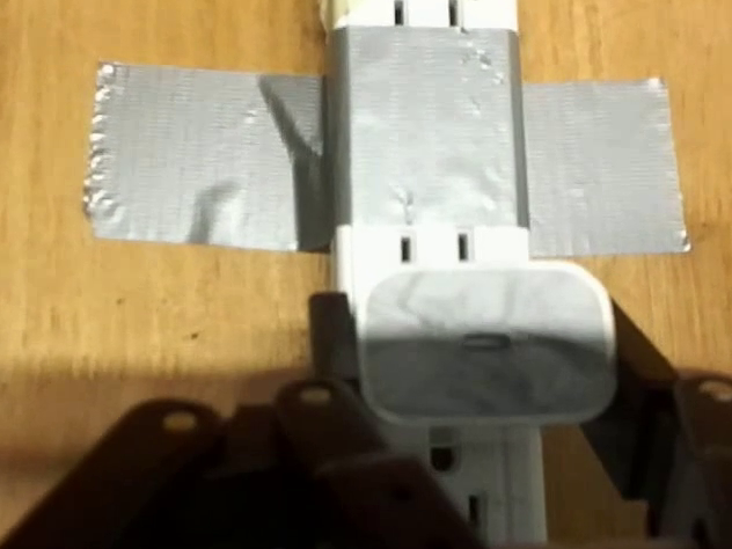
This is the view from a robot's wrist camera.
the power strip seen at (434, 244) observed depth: 197 mm
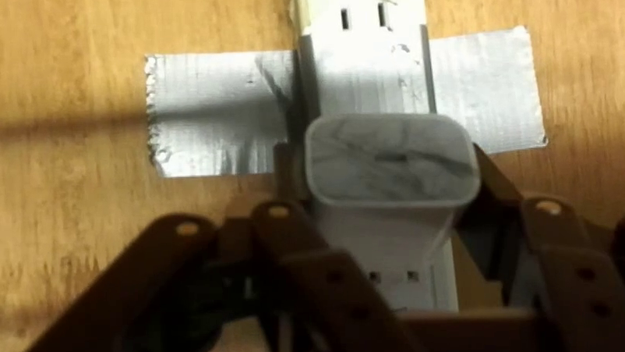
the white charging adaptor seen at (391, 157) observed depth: 140 mm
